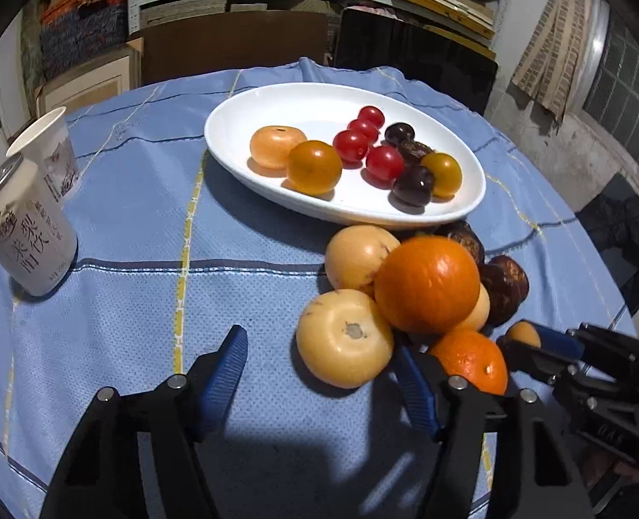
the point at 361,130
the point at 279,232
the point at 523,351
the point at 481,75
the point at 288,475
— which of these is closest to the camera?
the point at 288,475

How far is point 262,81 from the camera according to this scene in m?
0.358

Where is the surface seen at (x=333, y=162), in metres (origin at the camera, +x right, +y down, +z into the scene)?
(0.009, -0.063, 0.160)

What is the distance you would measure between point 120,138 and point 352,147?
0.905 ft

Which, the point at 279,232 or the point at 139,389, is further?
the point at 279,232

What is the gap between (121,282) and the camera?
127mm

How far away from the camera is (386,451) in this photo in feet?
0.321

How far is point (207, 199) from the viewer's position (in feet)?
0.576

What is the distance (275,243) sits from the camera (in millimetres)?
160

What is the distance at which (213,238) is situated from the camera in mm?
154

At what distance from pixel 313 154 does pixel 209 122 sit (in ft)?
0.331

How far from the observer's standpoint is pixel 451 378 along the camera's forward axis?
73mm

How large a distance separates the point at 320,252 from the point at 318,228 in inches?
0.74

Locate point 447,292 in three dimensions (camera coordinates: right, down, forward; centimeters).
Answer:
(4.8, 1.2, 8.9)

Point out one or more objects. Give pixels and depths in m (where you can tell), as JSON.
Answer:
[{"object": "blue checked cloth", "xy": [150, 241], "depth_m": 0.147}, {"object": "white drink can", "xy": [27, 236]}, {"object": "small tan round fruit", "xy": [522, 334], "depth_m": 0.120}, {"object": "white oval plate", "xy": [469, 207], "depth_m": 0.155}, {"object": "paper cup", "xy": [50, 151]}]

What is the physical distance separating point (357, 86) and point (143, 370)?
496mm

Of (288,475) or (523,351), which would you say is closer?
(288,475)

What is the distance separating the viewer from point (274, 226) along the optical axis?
0.168 meters
